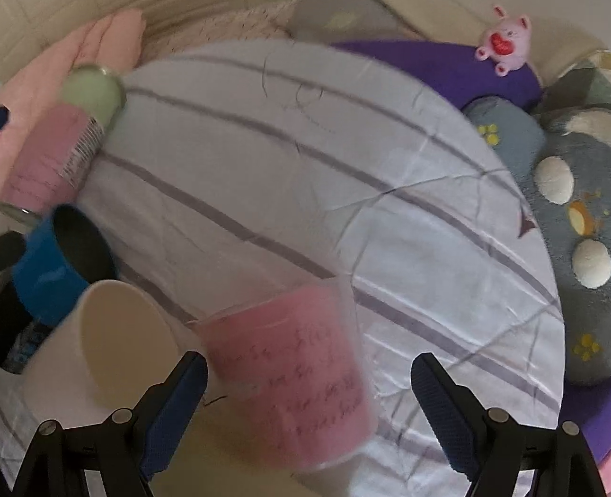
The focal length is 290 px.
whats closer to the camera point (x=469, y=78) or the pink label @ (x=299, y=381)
pink label @ (x=299, y=381)
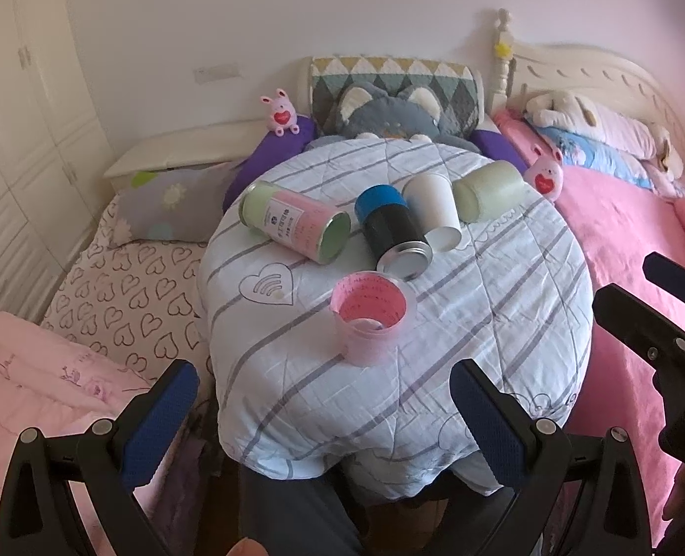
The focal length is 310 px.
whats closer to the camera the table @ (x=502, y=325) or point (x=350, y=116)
table @ (x=502, y=325)
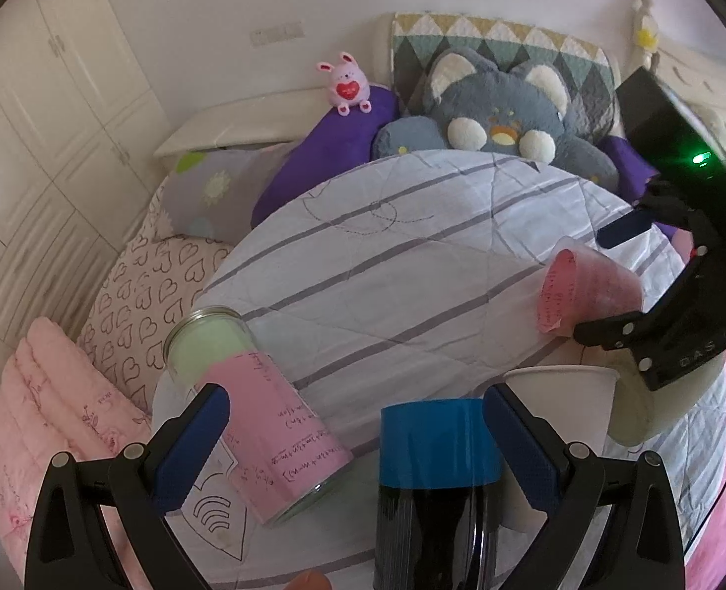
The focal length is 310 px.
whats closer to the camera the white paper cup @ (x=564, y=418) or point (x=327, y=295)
white paper cup @ (x=564, y=418)
